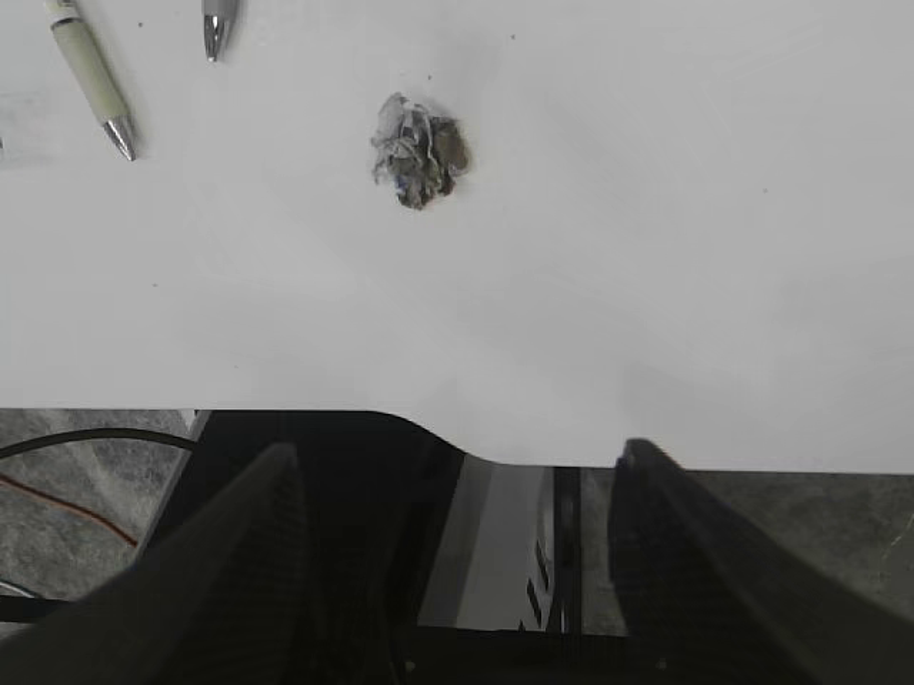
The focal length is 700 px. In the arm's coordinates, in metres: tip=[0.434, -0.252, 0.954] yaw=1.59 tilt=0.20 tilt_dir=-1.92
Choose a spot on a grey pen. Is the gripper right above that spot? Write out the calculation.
Grey pen: pixel (74, 39)
Where the gripper would land: (521, 235)
Gap right in the picture: about -0.173 m
Gap up in the picture: about 0.071 m
Picture right, in the arm's axes = (cos(yaw), sin(yaw)) = (cos(1.59), sin(1.59)) = (-0.019, 1.000)
Picture up, in the arm's axes = (-sin(yaw), cos(yaw)) = (-1.000, -0.019)
Move = gap right * picture right + gap up * picture up = -0.173 * (-0.019, 1.000) + 0.071 * (-1.000, -0.019) = (-0.068, -0.174) m
Goal = tip + move = (0.434, -0.252) + (-0.068, -0.174) = (0.366, -0.426) m
Length of the move = sqrt((-0.068)^2 + (-0.174)^2) = 0.187 m
Lined up (within 0.02 m)? 0.187 >= 0.02, so no
